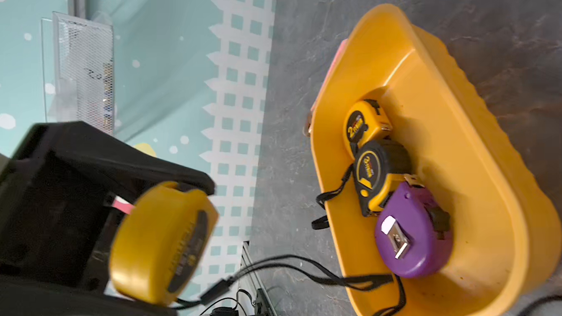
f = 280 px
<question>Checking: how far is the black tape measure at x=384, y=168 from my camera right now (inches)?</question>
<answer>10.6 in</answer>
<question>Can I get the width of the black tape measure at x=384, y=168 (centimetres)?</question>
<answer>6.1 cm</answer>
